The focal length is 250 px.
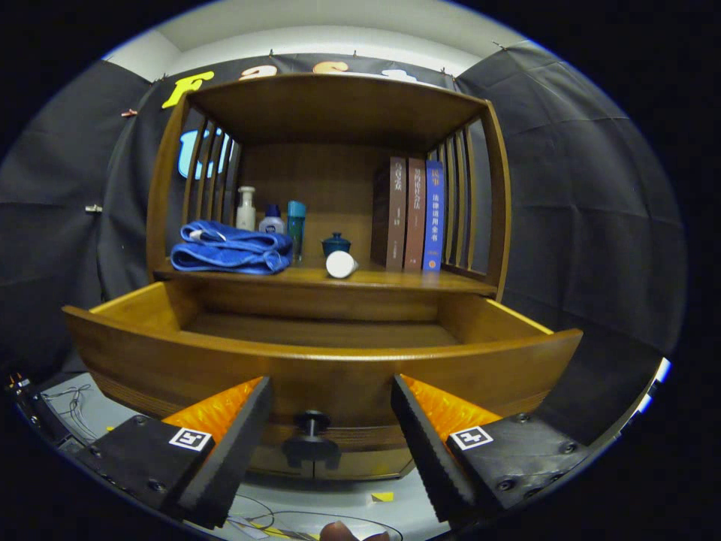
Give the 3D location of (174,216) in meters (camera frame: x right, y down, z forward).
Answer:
(-0.793, -0.286, 0.819)

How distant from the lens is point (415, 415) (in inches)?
3.68

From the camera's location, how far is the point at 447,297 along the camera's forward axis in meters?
0.435

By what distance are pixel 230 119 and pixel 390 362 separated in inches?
23.33

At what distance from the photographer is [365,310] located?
17.68 inches

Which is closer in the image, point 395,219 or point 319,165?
point 395,219

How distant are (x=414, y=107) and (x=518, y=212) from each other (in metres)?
0.674

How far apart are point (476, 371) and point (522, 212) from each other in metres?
0.899

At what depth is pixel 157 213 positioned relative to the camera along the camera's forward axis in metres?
0.267

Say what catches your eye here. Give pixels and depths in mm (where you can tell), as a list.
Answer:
- small blue-capped bottle (272, 220): 512 mm
- wooden drawer (149, 353)
- small blue lidded cup (336, 243): 523 mm
- countertop (389, 279): 346 mm
- white pump bottle (245, 208): 483 mm
- folded blue towel (231, 240): 331 mm

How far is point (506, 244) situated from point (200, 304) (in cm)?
53.5

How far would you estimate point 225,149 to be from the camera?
0.473 m

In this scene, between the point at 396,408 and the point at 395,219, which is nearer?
the point at 396,408

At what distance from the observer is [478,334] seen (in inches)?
12.92

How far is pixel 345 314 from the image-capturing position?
1.462ft

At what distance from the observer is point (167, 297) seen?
11.28 inches

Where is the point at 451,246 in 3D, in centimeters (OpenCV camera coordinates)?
(19.8, -6.2, 51.0)
